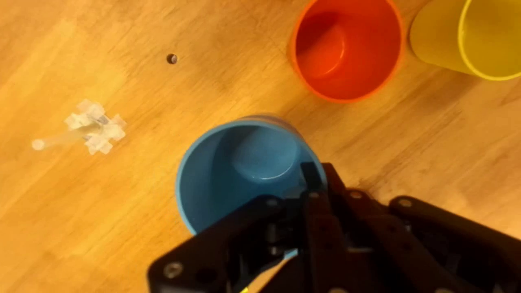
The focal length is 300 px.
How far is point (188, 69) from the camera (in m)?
0.285
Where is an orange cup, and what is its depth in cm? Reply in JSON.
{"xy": [346, 43], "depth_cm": 28.1}
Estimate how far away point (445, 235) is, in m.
0.104
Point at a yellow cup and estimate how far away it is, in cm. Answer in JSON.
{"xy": [480, 33], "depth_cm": 27.4}
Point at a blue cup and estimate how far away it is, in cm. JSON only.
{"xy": [241, 161], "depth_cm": 22.8}
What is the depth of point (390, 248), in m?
0.088
